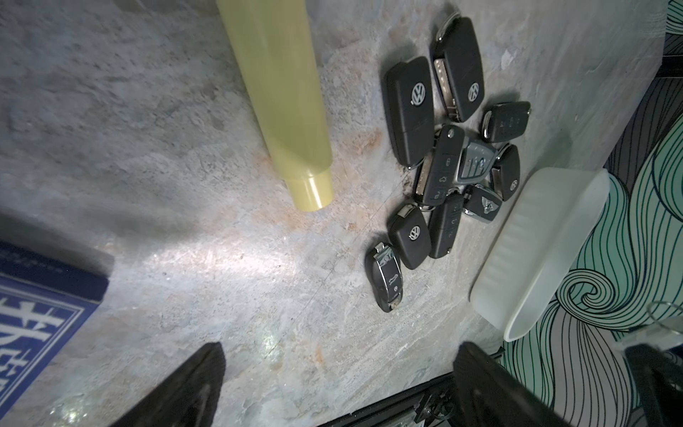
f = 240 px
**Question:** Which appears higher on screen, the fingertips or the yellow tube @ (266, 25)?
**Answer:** the yellow tube @ (266, 25)

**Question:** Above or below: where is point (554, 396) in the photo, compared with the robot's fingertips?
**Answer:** below

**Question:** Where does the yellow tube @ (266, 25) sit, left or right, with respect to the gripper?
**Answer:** left

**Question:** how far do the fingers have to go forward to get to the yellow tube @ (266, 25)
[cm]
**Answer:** 4.4

